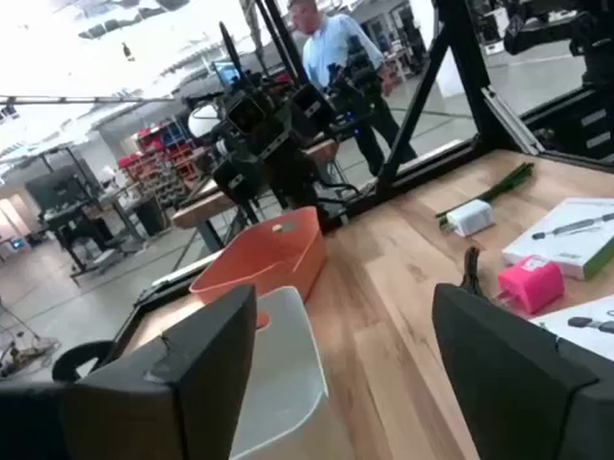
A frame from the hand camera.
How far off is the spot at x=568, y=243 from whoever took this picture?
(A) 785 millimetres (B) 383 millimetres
(B)
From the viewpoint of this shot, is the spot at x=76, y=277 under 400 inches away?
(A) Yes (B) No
(A)
